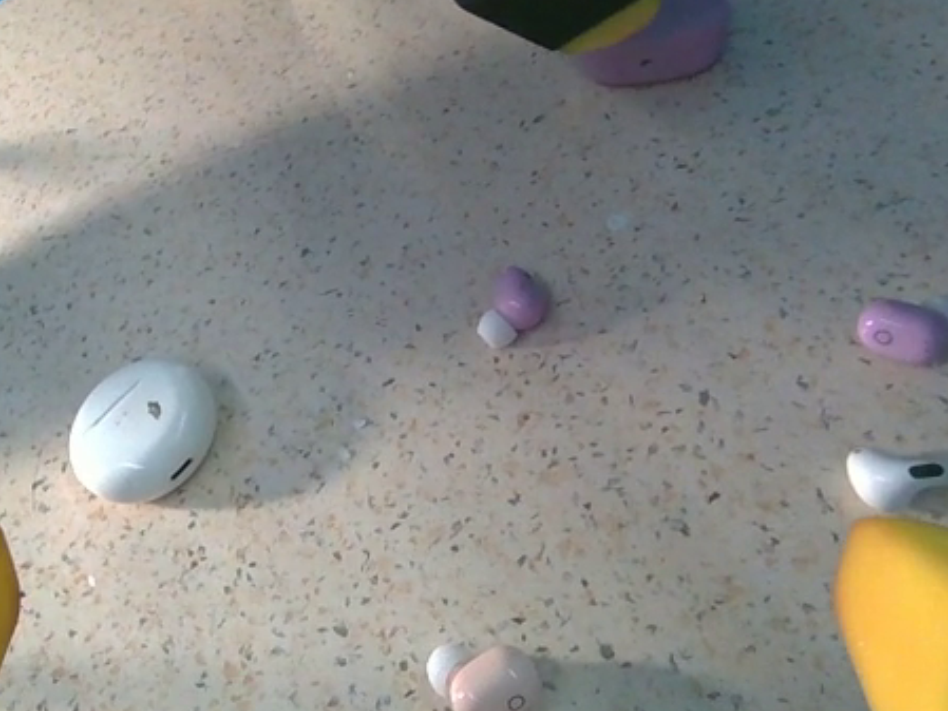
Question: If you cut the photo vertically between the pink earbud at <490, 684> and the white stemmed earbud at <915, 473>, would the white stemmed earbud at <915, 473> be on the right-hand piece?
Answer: Yes.

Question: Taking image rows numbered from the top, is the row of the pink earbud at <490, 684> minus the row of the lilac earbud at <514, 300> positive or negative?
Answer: Positive.

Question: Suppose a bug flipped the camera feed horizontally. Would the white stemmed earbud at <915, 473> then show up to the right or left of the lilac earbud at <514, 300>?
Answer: Left.

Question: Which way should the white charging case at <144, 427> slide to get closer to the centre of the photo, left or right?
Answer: Right.

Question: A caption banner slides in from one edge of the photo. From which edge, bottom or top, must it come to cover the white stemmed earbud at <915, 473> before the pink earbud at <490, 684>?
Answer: Top.

